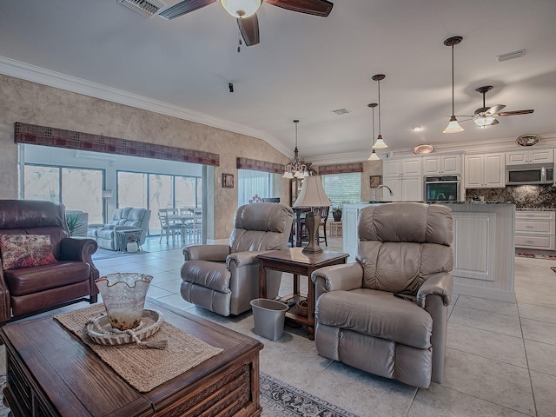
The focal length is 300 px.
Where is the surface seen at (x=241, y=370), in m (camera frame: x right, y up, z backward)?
(-0.16, -0.68, -1.25)

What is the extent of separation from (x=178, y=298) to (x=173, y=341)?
2117 mm

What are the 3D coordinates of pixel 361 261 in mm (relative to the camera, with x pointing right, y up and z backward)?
(664, -423, -2354)

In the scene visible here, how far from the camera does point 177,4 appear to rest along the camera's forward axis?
85.4 inches

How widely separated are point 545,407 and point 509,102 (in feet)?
16.6

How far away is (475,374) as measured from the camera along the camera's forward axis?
1831mm

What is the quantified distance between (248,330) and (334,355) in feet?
2.76

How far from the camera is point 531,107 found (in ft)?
16.8

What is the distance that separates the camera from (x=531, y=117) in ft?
18.1

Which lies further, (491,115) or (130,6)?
(491,115)

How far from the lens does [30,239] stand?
284cm

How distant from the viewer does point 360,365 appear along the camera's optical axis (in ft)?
5.79

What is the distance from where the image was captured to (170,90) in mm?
4664

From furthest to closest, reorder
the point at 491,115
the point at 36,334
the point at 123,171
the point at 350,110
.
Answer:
the point at 123,171 > the point at 350,110 > the point at 491,115 > the point at 36,334

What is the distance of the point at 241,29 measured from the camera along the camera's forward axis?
236 centimetres

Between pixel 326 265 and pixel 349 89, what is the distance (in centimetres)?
329

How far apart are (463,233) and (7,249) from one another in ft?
15.1

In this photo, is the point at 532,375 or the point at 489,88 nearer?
the point at 532,375

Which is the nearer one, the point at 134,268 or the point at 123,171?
the point at 134,268

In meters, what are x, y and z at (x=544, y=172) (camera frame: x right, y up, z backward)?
(5.27, 0.71, -5.88)

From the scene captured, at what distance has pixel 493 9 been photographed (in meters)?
2.71

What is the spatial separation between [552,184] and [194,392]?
7.69 meters

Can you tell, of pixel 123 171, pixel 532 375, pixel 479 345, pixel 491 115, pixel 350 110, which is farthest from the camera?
pixel 123 171
